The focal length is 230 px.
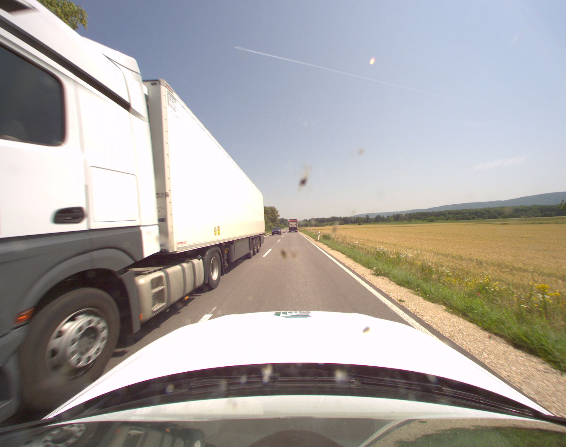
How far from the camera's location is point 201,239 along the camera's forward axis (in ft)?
16.3

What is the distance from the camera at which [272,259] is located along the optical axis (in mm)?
10719

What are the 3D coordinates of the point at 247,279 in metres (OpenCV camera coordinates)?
(-1.03, 1.63, 6.66)

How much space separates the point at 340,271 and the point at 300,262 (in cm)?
235

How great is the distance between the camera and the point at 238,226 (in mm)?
8550

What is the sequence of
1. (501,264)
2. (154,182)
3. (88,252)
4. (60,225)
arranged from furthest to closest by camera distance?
(501,264), (154,182), (88,252), (60,225)

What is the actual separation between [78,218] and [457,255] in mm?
12862

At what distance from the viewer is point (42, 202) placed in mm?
2084

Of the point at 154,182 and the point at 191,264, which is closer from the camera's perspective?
the point at 154,182

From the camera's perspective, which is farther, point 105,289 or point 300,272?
point 300,272

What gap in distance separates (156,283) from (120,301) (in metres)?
0.90

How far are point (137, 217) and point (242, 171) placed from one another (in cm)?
734

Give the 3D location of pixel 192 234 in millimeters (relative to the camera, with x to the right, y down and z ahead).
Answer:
(-1852, 230, 4718)

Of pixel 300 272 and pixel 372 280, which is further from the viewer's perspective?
pixel 300 272

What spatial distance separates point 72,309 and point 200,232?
2.86 metres

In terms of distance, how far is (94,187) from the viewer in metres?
2.50

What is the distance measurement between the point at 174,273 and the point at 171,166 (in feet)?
6.13

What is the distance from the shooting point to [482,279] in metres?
5.87

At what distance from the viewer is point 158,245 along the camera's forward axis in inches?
140

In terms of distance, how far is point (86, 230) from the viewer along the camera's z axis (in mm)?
2377

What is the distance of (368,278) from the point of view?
6.51 m

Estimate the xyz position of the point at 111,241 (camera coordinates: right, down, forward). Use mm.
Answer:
(-1915, 201, 2605)

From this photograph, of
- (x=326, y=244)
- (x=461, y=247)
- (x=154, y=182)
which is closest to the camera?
(x=154, y=182)
